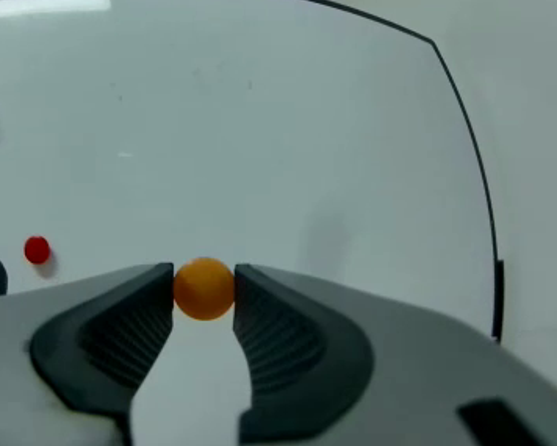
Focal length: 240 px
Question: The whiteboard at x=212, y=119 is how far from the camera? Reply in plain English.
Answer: 25.2 cm or so.

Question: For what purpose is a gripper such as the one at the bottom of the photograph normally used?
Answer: It is normally used to grasp, hold and move objects.

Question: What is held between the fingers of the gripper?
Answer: A small, round orange object

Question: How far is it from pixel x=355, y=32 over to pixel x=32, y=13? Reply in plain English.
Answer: Best guess: 60.9 cm.

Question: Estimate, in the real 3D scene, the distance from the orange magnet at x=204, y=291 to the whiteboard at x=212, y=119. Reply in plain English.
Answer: About 21.2 cm, straight-line.

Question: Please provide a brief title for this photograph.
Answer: Gripper at Work Over a White Surface

